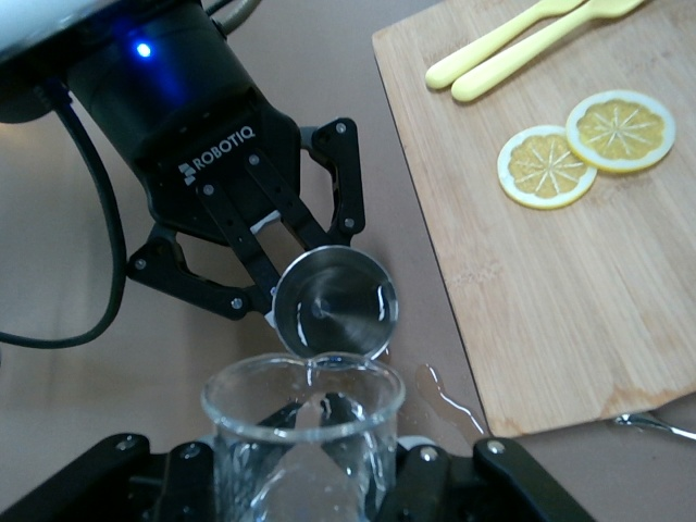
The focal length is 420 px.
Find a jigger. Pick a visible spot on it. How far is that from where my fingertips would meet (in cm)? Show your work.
Where the fingertips would meet: pixel (322, 416), depth ≈ 16.4 cm
Jigger: pixel (334, 305), depth ≈ 17.3 cm
Ahead = object depth - fingertip depth = 17.3 - 16.4 = 0.9 cm
Right of the fingertips ≈ 0.4 cm
Down from the fingertips ≈ -4.3 cm
Total distance = √(ahead² + right² + down²) = √(0.9² + 0.4² + (-4.3)²) = 4.4 cm
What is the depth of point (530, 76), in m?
0.29
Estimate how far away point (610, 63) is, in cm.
27.4
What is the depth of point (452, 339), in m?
0.27
